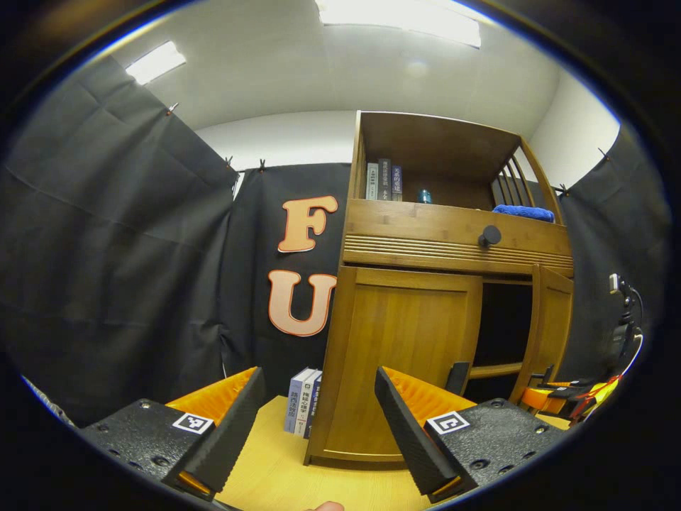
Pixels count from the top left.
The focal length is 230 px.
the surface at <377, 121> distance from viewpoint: 0.57 m
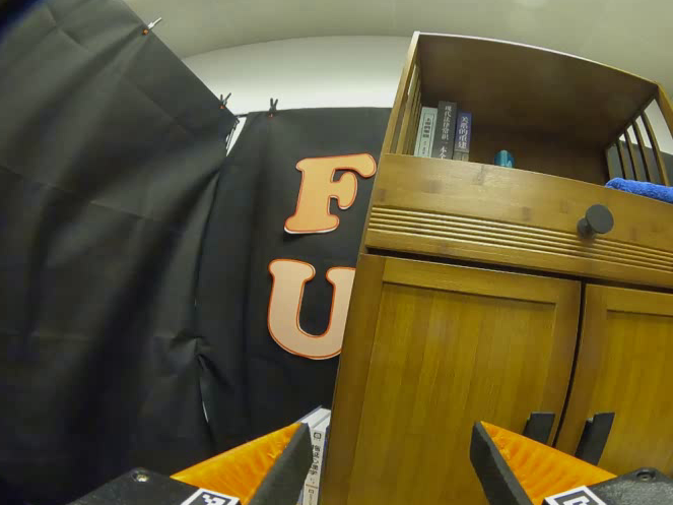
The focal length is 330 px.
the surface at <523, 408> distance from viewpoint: 0.26 m
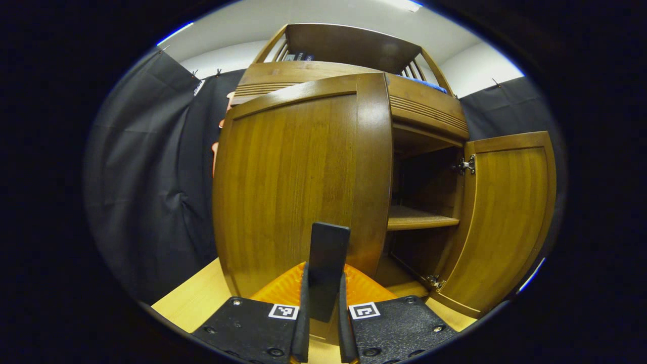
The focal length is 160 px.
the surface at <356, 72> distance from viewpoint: 0.24 m
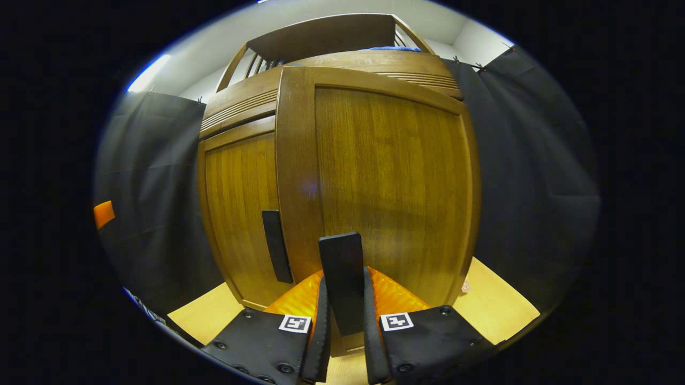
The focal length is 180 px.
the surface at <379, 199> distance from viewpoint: 0.16 m
